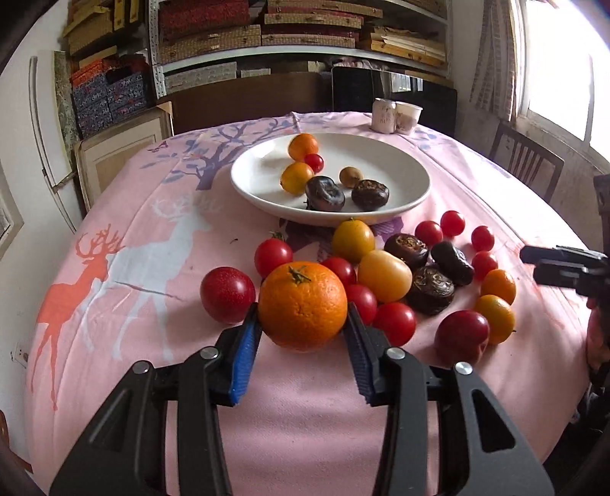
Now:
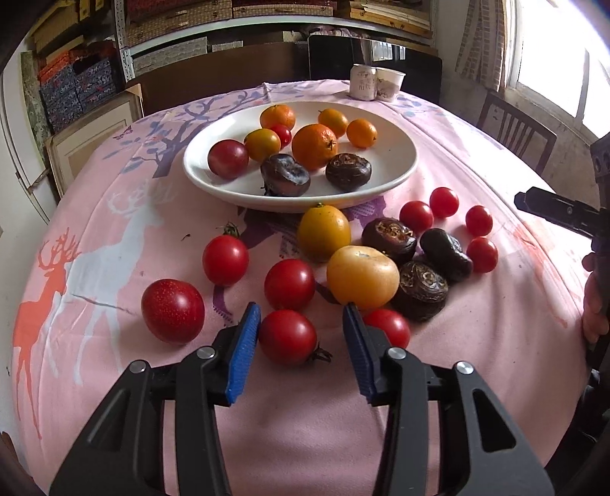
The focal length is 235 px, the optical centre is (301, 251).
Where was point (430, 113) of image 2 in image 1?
[444, 146]
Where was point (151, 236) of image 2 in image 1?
[200, 238]
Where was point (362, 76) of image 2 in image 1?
[383, 110]
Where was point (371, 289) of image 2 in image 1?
[391, 285]
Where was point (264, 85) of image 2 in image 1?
[292, 114]
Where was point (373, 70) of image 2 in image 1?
[393, 104]
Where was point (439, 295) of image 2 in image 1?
[446, 291]
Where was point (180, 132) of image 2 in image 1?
[218, 152]
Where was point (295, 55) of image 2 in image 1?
[319, 85]
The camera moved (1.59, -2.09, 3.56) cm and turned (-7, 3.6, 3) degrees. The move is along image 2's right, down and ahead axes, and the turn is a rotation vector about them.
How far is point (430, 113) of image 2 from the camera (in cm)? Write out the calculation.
Match in image 1: (444, 146)
Lens distortion: too large to triangulate
Depth by eye ≈ 41.4 cm
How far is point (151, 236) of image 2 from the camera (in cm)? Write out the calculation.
Match in image 1: (200, 238)
Lens distortion: too large to triangulate
Depth by eye ≈ 18.1 cm
